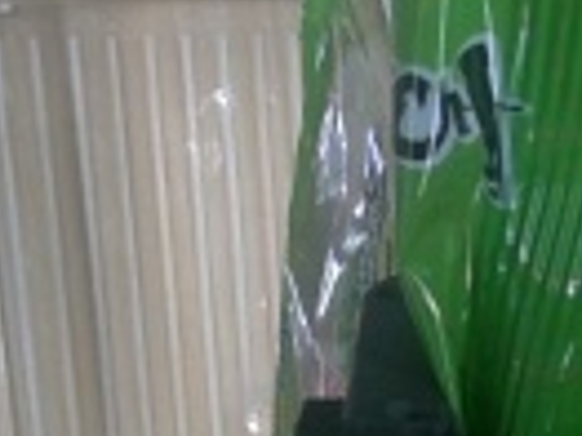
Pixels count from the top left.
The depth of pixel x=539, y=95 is 6.6 centimeters.
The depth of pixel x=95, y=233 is 29.3 centimeters.
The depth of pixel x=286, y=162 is 29.9 centimeters.
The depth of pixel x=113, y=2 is 28.9 centimeters.
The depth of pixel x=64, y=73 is 28.9 centimeters.
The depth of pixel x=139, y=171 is 29.3 centimeters.
